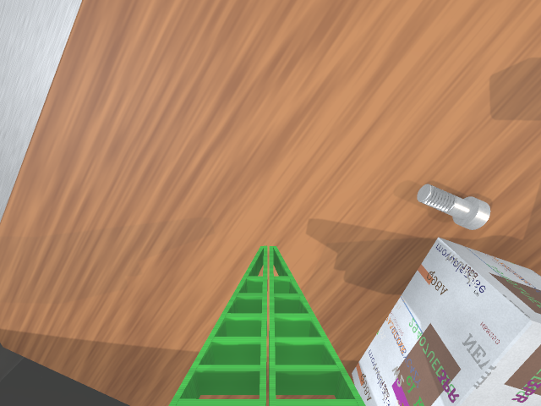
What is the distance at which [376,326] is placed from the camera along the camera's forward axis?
21.7 cm

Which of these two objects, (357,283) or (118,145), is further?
(357,283)

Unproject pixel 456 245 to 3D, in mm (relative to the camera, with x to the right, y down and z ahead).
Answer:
(120, 28, 184)

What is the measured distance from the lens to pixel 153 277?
8.22 inches

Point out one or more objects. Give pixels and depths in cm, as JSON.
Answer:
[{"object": "box", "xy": [458, 336], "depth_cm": 14.9}, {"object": "bolt", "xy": [456, 206], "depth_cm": 16.6}]

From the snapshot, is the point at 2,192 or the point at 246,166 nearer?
the point at 246,166

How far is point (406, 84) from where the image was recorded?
158mm

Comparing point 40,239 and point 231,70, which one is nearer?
point 231,70

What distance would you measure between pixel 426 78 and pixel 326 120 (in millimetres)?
57

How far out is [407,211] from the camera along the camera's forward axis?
18.4 cm

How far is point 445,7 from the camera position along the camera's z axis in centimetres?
14.5

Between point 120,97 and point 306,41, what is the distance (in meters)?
0.110

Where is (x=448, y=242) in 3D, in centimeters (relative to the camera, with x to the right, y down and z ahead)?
(11.6, 2.6, 18.6)

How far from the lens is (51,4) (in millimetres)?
756

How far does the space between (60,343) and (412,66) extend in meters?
0.325

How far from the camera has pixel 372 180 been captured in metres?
0.178

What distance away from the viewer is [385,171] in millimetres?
175
